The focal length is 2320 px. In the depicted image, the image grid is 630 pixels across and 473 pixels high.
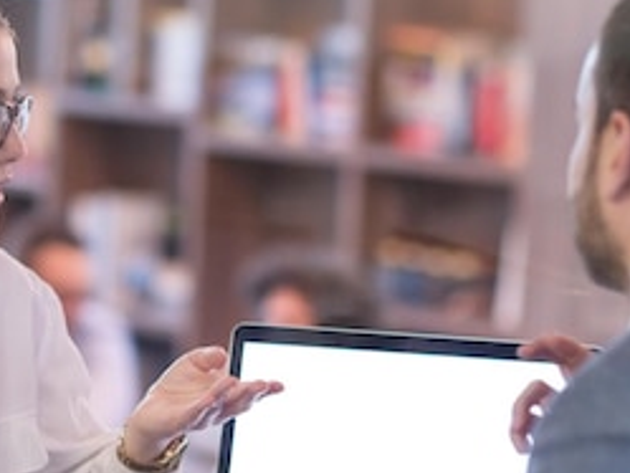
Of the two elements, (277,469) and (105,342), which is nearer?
(277,469)

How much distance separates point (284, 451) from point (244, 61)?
356 centimetres

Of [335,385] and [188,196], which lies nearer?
[335,385]

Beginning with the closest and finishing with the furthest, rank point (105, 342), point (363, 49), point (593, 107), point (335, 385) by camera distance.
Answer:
point (593, 107) → point (335, 385) → point (105, 342) → point (363, 49)

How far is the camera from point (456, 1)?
5.16 meters

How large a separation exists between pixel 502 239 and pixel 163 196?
46.2 inches

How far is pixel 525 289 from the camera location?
4708 millimetres

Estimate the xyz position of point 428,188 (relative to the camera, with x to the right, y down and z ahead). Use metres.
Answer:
(0.25, -0.11, 5.14)

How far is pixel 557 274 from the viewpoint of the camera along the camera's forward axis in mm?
4552

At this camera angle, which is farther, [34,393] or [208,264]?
[208,264]

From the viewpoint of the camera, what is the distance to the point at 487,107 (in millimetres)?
4873

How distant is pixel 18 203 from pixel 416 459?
409 cm

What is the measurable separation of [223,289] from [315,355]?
139 inches

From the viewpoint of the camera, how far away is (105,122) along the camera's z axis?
584 centimetres

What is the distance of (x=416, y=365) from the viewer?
190 cm

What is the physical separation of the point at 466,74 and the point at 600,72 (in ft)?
11.2

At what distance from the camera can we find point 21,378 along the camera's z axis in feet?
6.85

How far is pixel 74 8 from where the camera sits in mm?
5760

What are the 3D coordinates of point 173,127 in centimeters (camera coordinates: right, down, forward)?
(-35, -27, 581)

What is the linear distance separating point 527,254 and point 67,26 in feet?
5.15

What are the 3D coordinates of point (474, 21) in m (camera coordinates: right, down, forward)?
(0.35, -0.48, 5.16)

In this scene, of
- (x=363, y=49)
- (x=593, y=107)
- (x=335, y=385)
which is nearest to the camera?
(x=593, y=107)

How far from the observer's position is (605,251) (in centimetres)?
148
